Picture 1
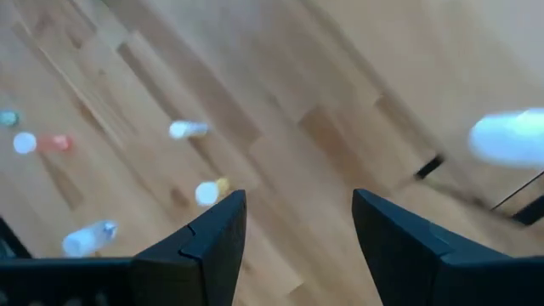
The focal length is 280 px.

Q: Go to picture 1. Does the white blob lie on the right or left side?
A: right
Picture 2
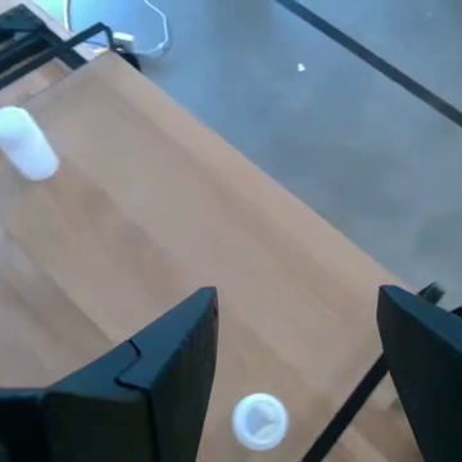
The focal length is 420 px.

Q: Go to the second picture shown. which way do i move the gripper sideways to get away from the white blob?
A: right
